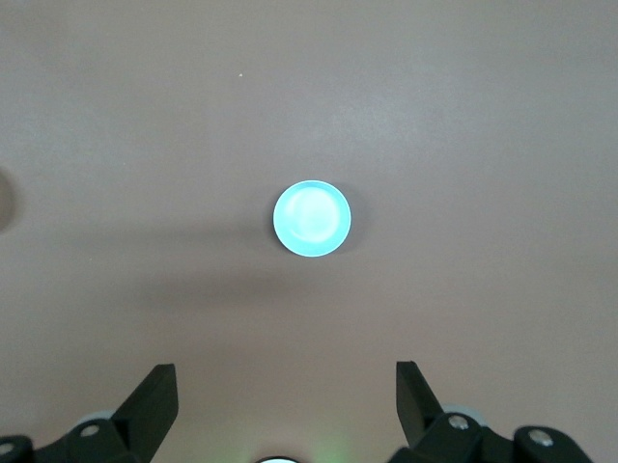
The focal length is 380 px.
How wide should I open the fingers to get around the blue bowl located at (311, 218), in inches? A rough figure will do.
5 inches
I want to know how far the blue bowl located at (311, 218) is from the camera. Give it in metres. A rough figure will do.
0.60 metres
